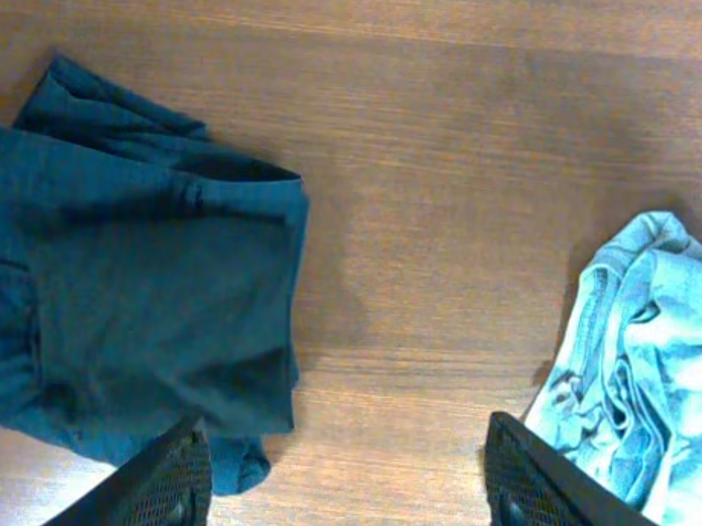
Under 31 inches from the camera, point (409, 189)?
Yes
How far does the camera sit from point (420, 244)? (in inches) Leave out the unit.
15.1
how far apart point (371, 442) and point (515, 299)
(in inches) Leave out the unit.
6.2
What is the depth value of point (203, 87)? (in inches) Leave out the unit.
15.4
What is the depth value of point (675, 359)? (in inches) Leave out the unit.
14.7
